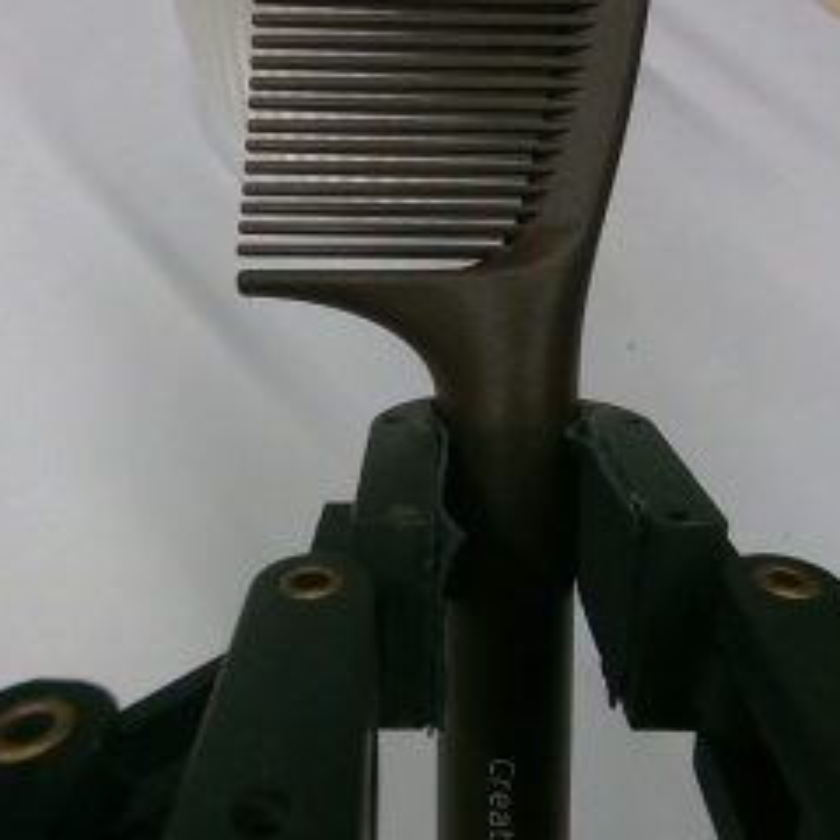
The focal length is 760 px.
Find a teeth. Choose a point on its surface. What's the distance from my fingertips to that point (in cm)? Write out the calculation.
Where the fingertips would meet: pixel (503, 463), depth ≈ 11.2 cm
Teeth: pixel (411, 92), depth ≈ 7.9 cm
Ahead = object depth − fingertip depth = 7.9 − 11.2 = -3.3 cm
Right of the fingertips ≈ -1.2 cm
Down from the fingertips ≈ -4.0 cm
Total distance = √(ahead² + right² + down²) = √((-3.3)² + (-1.2)² + (-4.0)²) = 5.3 cm
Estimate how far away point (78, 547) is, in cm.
18.0
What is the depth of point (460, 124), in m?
0.08
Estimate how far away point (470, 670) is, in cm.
8.3
